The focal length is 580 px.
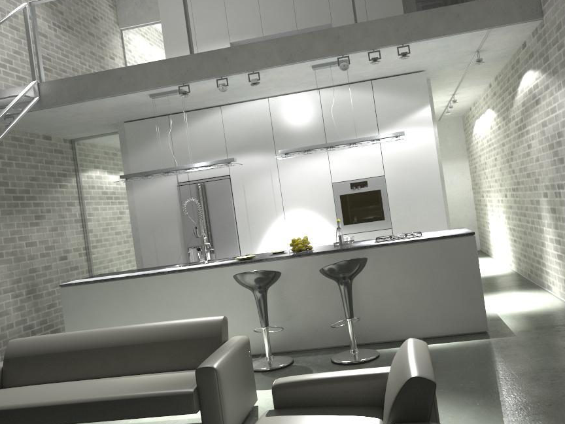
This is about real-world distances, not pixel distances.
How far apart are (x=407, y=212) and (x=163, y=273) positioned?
3238mm

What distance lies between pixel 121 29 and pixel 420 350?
1042 centimetres

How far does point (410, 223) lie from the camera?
750cm

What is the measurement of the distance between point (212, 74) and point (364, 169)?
240cm

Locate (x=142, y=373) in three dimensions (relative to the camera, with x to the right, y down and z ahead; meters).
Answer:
(-1.03, 1.19, 4.33)

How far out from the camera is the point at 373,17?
31.6ft

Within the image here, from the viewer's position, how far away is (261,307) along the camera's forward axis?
5478mm

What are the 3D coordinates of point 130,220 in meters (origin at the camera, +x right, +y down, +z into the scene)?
(-2.14, 0.11, 8.25)

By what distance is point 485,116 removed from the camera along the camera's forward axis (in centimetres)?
983

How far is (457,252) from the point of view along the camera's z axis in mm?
5566

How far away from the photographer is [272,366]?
5.34 m

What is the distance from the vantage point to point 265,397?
180 inches

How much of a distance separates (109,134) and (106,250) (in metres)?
1.78

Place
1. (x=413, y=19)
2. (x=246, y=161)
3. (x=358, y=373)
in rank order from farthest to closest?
(x=246, y=161) → (x=413, y=19) → (x=358, y=373)

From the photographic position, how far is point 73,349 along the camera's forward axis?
4.49 metres

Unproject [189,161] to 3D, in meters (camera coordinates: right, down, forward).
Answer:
(-1.29, -0.70, 8.06)

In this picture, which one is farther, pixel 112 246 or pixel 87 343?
pixel 112 246

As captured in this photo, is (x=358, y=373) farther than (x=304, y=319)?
No

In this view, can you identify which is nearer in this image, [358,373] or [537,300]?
[358,373]

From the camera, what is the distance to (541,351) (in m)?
4.69

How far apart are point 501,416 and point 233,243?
4.92 m

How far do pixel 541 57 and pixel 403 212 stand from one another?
2511mm

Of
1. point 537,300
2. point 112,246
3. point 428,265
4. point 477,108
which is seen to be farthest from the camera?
point 477,108
